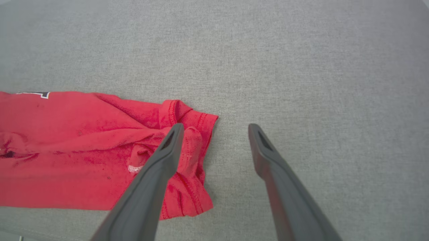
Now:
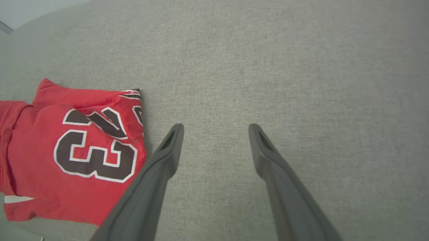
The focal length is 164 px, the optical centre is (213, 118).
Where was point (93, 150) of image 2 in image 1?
moved
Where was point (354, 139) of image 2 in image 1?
[302, 135]
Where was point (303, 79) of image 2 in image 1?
[263, 80]
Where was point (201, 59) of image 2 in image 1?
[170, 58]
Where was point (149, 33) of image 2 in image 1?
[118, 30]
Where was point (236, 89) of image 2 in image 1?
[201, 89]
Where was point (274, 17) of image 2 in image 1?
[240, 17]
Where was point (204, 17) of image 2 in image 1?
[174, 14]
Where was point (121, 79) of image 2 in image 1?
[89, 77]
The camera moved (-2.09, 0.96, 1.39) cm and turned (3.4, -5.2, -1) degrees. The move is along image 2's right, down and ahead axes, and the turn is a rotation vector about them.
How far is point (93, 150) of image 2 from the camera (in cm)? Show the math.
In image 1: it moved, so can't triangulate
Depth by eye ~ 16.2 cm
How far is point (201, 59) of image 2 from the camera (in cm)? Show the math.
In image 1: (170, 58)
Lens distortion: small
Corrected for the turn = (170, 58) rotated by (-3.4, 5.2, 1) degrees = (187, 69)
Parallax in x = 187 - 201 = -14 px
Pixels from centre = 187 - 213 = -26 px
Depth = (focal length * move right - pixels from centre * move ahead) / parallax = (164 * (-2.09) - (-26) * 1.39) / (-14) = (-342.76 - (-36.14)) / (-14) = -306.62 / (-14) = 21.9 cm
